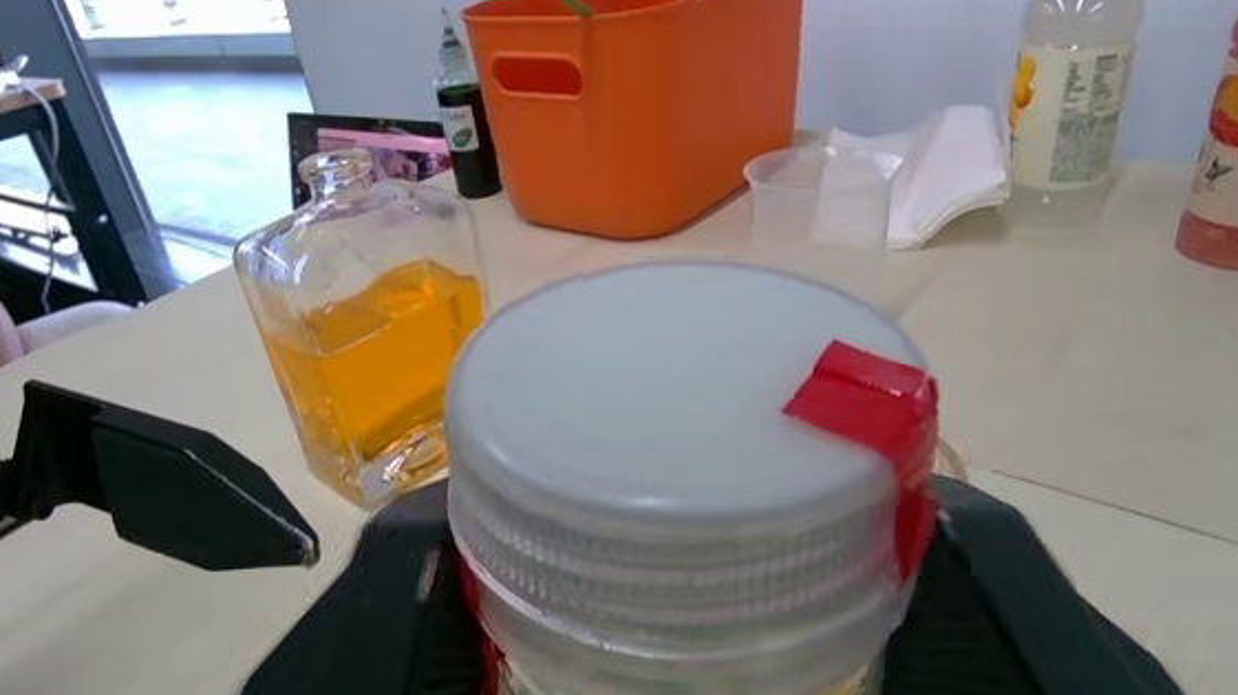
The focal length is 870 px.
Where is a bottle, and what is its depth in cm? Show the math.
Pixel: (1084, 9)
Edges: (1020, 51), (1128, 72)
Span in pixels = sqrt((1128 - 1020)^2 + (72 - 51)^2) = 110 px
Real span: about 6.4 cm
Distance from the camera = focal length * real span / span in pixels = 870 * 6.4 / 110 = 50.6 cm
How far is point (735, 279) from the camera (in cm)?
8.2
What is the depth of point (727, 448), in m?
0.061
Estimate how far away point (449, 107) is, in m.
0.691
